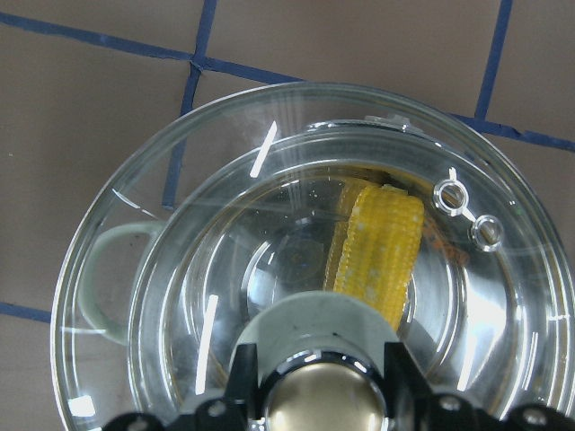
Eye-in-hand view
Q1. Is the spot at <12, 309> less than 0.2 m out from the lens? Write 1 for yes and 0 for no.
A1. 0

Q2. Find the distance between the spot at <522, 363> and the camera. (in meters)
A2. ~0.198 m.

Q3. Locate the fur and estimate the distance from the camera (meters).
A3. No fur in view.

